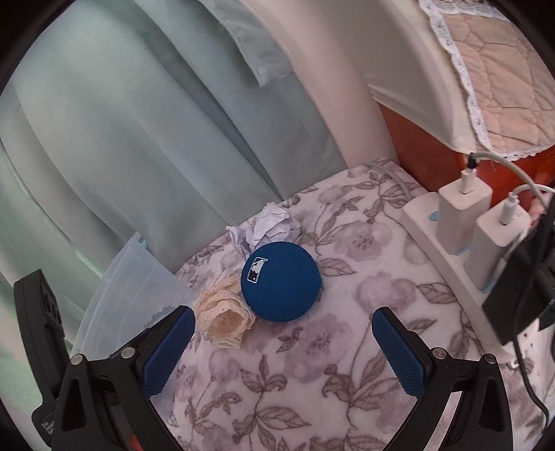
Suppose someone rolled the blue disc directly at the white power strip. Would it head toward the left or right of the photo?
Answer: right
Loading items starting from the right side of the image, is the blue disc loaded after or before the white power strip?
Answer: after
